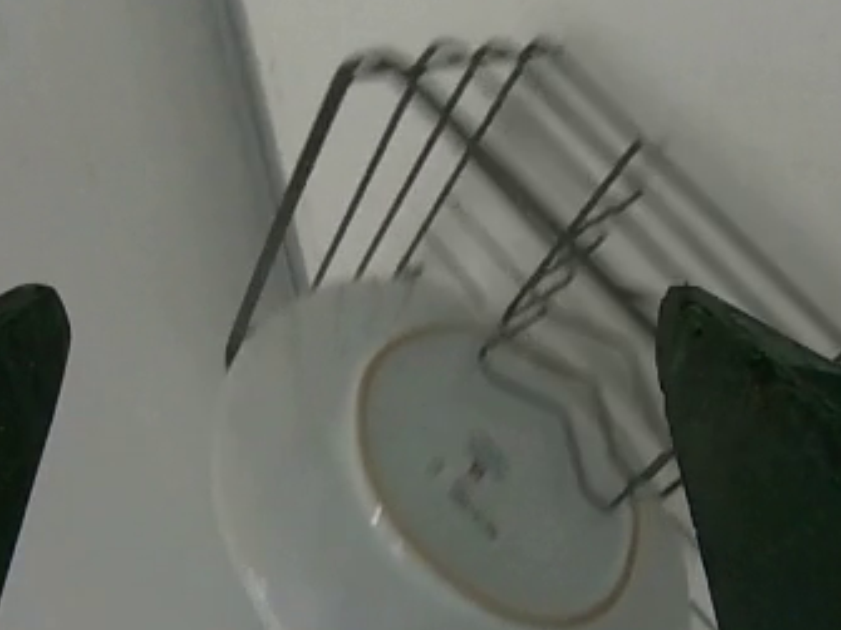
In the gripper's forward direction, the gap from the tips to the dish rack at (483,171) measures 229 mm.
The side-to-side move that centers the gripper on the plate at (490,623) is 37 mm to the right.
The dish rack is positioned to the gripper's right.
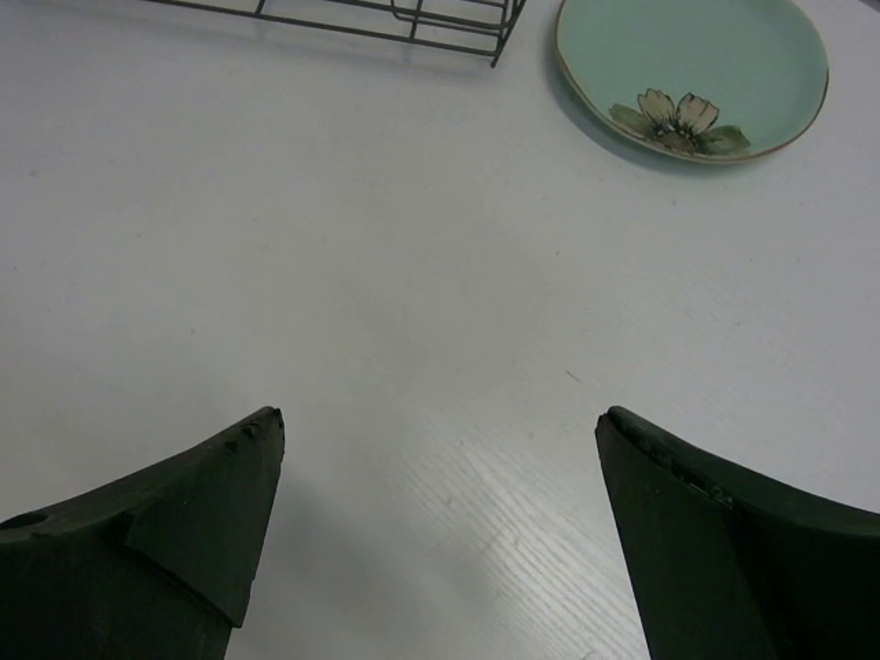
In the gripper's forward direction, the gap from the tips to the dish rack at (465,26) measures 356 mm.
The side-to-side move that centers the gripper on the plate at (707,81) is 196 mm to the right.
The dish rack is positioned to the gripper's right.
